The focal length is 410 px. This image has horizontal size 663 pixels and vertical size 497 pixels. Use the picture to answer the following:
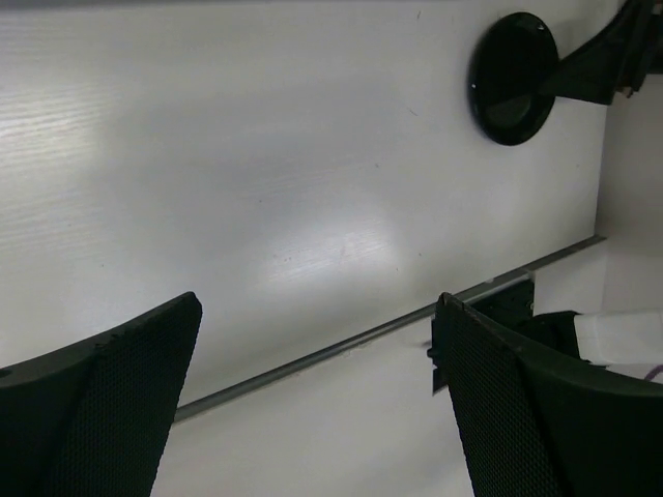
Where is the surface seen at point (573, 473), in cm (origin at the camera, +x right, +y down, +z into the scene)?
(4.0, 3.6, 6.6)

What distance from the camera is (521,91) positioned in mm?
508

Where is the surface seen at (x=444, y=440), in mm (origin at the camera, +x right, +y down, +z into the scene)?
(174, 290, 622)

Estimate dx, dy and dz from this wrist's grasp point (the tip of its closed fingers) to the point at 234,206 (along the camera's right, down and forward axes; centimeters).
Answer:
(-8.5, -5.9, 23.2)

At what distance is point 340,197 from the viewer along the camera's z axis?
0.433 metres

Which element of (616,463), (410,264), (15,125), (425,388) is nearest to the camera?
(616,463)

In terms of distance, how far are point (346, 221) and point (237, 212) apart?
12.0cm

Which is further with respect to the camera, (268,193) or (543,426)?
(268,193)

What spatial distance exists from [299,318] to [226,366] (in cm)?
9.1

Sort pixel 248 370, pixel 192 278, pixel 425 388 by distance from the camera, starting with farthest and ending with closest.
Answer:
pixel 425 388 → pixel 248 370 → pixel 192 278

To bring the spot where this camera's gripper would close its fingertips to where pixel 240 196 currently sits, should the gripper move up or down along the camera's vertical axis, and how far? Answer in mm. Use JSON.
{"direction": "up", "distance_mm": 69}

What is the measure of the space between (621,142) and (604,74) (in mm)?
228

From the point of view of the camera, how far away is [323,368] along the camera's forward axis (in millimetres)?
474

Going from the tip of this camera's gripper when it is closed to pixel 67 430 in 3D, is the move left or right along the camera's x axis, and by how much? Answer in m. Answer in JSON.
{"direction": "left", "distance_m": 0.043}

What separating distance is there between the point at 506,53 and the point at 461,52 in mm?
63

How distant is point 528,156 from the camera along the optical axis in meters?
0.554

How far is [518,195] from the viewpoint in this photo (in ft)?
1.849

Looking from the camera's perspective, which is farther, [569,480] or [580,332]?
[580,332]

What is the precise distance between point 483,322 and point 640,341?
408 millimetres

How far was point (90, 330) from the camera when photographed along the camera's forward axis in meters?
0.350

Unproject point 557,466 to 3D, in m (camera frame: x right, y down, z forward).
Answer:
(0.038, 0.036, 0.068)

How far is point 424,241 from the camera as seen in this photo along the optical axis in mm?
504

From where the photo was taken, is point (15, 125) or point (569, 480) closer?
point (569, 480)

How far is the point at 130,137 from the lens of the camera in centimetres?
32.7

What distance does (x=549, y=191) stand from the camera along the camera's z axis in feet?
1.944

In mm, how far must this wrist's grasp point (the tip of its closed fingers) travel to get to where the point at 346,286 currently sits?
318

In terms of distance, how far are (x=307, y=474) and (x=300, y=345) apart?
0.181 meters
